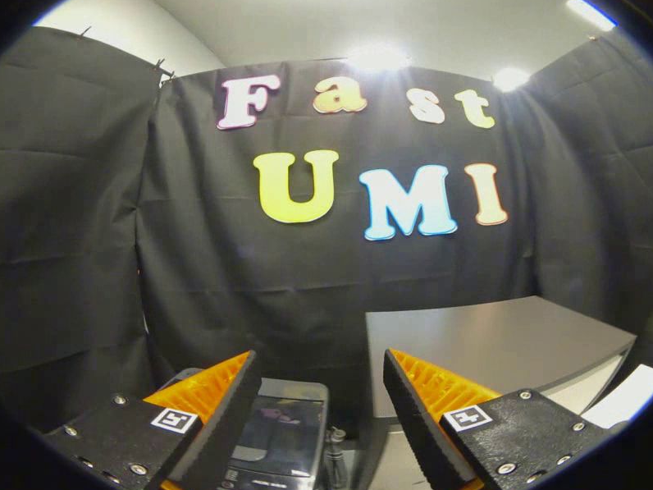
distance from the counter seen at (492, 347) to the point at (242, 196)?
A: 951 mm
B: 1663 mm
A
Tell me if the counter seen at (492, 347) is beyond 550 mm from the camera.
A: Yes
B: No
B
For this image, is the point at (420, 125) less than 2400 mm away from the camera?
A: Yes
B: No
A
How far away from the viewer does the point at (230, 118) sit?
A: 500 mm
B: 965 mm
B
Less than 53 mm from the camera: is that where the point at (178, 407) is?
A: Yes
B: No
B
Verify: the point at (115, 306) has smaller depth from the camera than the point at (242, 196).
A: No
B: Yes
B
How far does the camera sit from the point at (102, 188)?
A: 406 mm
B: 678 mm
B
Guess how far the point at (319, 168) is from the lens.
A: 1411 mm
B: 2003 mm
C: 993 mm
D: 699 mm
C
